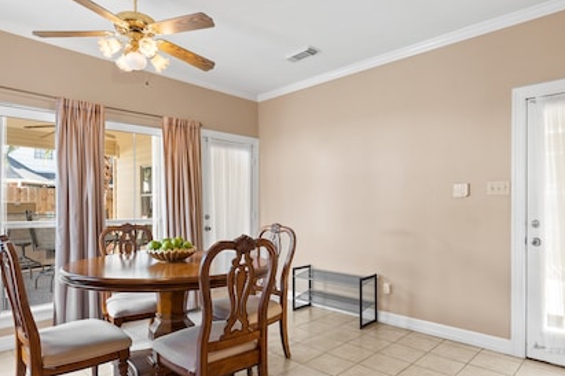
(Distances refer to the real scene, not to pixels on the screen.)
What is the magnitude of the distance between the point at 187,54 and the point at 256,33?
0.93 metres

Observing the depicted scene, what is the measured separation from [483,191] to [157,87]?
11.4ft

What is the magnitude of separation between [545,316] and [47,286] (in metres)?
4.78

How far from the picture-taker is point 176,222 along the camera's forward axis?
414 centimetres

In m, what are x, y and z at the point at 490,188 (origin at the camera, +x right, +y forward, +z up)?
(1.77, 3.13, -0.01)

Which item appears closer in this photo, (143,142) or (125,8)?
(125,8)

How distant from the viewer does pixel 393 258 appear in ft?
12.3

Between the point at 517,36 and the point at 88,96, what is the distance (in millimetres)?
3865

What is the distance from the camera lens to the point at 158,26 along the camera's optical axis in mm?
2339

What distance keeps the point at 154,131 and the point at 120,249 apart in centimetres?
149

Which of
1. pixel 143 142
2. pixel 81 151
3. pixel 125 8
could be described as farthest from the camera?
pixel 143 142

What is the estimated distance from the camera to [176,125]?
4221 millimetres

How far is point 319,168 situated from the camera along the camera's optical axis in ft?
14.7

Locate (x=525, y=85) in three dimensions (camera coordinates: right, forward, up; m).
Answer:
(1.96, 2.97, 0.82)

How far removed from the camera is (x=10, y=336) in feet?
10.3

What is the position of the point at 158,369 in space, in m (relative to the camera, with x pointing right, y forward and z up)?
(-0.73, 2.17, -1.08)

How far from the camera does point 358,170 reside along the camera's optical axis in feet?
13.4

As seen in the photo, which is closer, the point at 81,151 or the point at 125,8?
the point at 125,8

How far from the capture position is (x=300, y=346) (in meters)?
3.19

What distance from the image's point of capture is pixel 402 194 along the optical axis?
372 centimetres

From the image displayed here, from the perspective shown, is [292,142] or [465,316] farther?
[292,142]

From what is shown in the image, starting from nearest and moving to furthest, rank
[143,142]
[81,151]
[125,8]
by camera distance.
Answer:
1. [125,8]
2. [81,151]
3. [143,142]

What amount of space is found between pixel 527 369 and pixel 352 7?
121 inches
